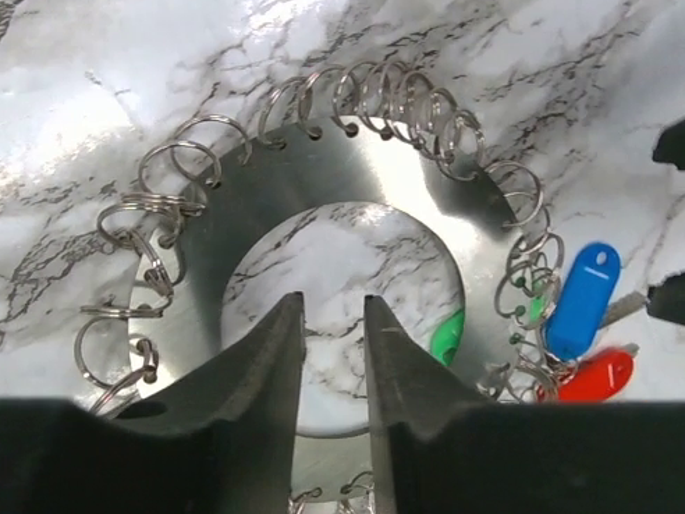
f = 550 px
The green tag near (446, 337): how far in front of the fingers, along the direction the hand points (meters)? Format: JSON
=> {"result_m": 0.020}
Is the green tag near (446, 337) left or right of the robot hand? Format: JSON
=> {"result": "right"}
